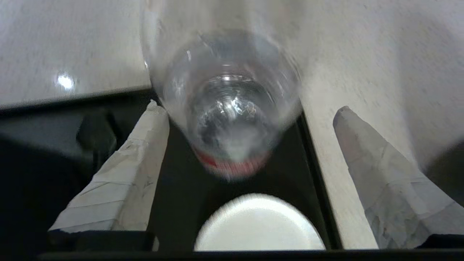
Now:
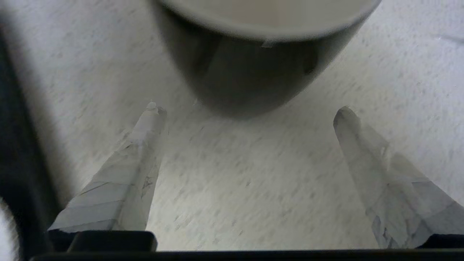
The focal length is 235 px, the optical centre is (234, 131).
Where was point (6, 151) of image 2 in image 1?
[308, 202]
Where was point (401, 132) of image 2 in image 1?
out of view
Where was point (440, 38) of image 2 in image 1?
out of view
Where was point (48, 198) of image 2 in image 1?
[323, 240]
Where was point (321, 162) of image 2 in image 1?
out of view
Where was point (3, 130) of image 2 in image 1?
[305, 186]
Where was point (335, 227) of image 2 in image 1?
out of view
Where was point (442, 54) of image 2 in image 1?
out of view
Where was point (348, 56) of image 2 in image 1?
out of view
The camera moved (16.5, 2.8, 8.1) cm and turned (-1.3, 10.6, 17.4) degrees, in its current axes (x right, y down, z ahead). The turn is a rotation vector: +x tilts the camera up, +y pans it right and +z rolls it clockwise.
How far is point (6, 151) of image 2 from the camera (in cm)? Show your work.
In image 1: (308, 202)
Lens distortion: small
Corrected for the turn = (308, 202) rotated by (1.3, -10.6, -17.4) degrees = (279, 176)
Shift in x = 279 - 6 = 273 px
Pixels from centre = 279 - 234 = 45 px
Depth = (focal length · move right - pixels from centre · move ahead) / shift = (235 · 16.5 - 45 · 8.1) / 273 = (3877.5 - 364.5) / 273 = 3513 / 273 = 12.9 cm
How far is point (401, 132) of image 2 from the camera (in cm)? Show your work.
In image 1: out of view, so can't triangulate
Depth by eye ≈ 16.1 cm
